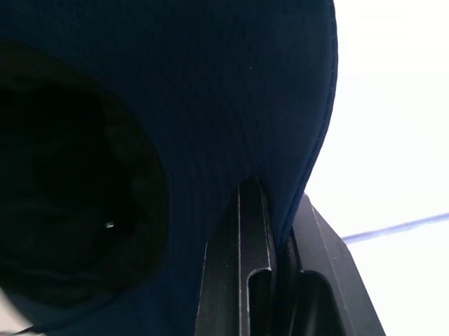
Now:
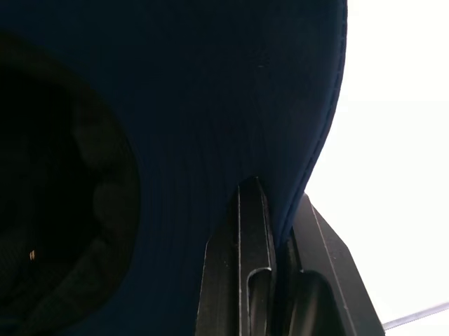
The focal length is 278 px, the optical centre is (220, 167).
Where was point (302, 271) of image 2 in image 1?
on the gripper
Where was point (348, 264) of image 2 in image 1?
on the gripper
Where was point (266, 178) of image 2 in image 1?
on the gripper
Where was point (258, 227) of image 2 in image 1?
on the gripper
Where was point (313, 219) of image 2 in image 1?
on the gripper
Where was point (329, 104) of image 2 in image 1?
on the gripper
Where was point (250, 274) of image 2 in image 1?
on the gripper
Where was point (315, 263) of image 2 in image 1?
on the gripper
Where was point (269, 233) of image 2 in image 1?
on the gripper
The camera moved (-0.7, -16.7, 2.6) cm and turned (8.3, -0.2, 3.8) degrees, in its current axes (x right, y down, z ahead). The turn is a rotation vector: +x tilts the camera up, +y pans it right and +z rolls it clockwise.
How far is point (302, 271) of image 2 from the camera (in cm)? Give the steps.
Match in image 1: it moves with the camera, so can't triangulate
Estimated depth ≈ 6.2 cm
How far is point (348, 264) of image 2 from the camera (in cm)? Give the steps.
Match in image 1: it moves with the camera, so can't triangulate
Estimated depth ≈ 6.2 cm
